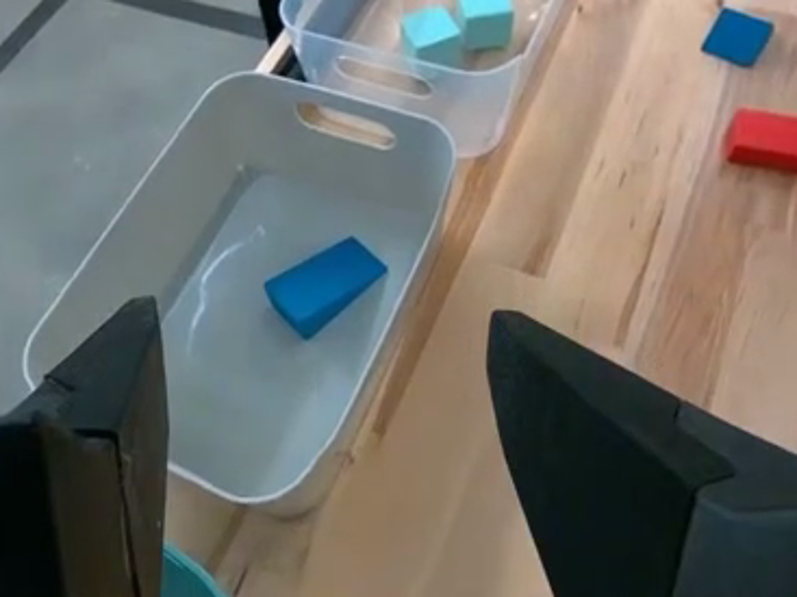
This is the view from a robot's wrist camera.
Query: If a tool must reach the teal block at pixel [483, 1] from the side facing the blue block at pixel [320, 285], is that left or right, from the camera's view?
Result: left
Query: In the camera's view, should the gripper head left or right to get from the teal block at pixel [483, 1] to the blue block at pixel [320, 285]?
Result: left
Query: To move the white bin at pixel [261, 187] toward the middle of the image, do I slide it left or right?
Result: right
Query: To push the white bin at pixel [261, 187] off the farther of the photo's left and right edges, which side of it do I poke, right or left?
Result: left
